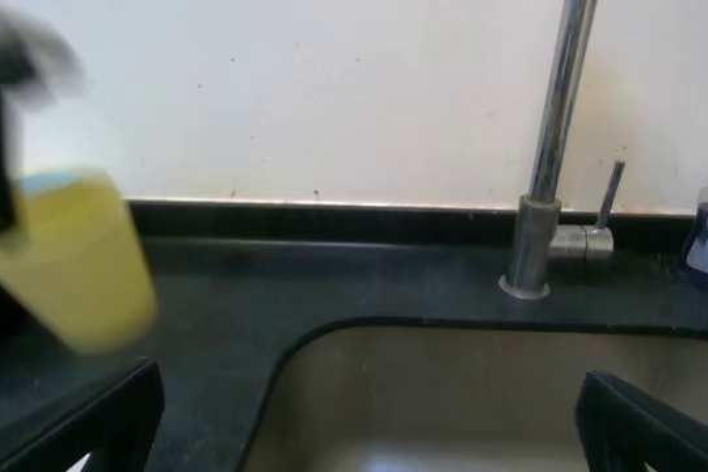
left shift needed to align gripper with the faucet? no
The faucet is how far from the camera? 388 millimeters
